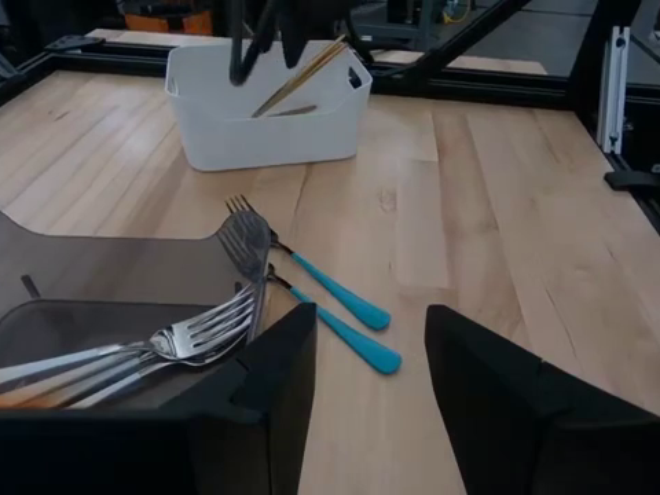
### Give the depth of point 541,151 relative to the camera.
Close to 50.6cm.

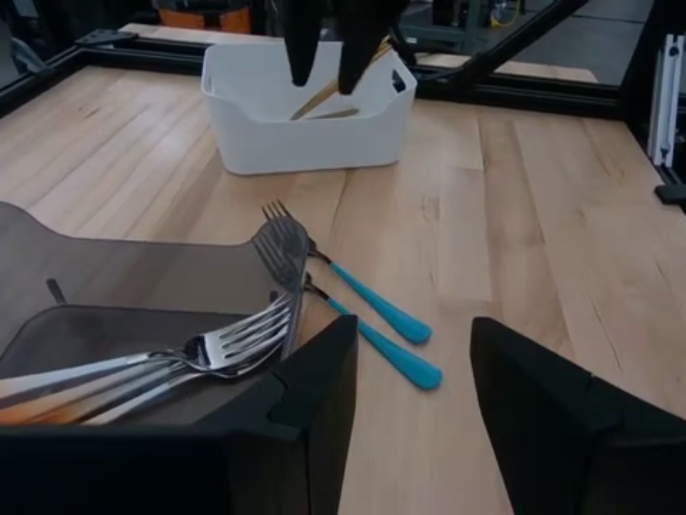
### Give the depth of point 565,57 relative to the camera.
Close to 286.0cm.

